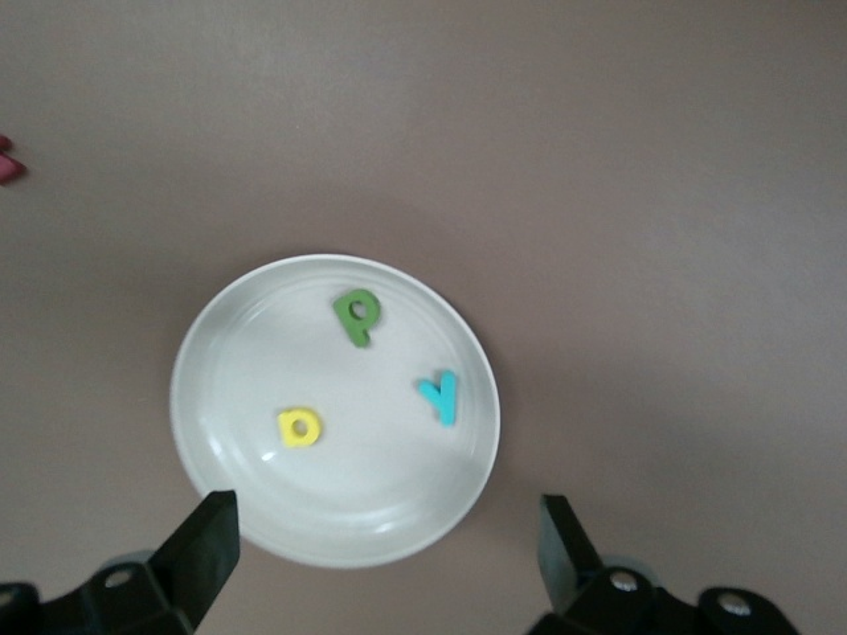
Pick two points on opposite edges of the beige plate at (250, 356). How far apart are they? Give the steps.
Actual span: about 20.0 cm
Edges: (219, 293), (453, 527)
Span in the image = sqrt((453 - 219)^2 + (527 - 293)^2) = 331 px
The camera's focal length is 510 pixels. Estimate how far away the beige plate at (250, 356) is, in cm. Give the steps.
Distance = focal length * actual span / span in the image = 510 * 20.0 / 331 = 30.8 cm
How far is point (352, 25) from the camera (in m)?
0.287
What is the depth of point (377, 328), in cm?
31.5
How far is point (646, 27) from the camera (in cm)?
27.8
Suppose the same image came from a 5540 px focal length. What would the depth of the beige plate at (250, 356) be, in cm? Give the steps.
Distance = focal length * actual span / span in the image = 5540 * 20.0 / 331 = 334.7 cm
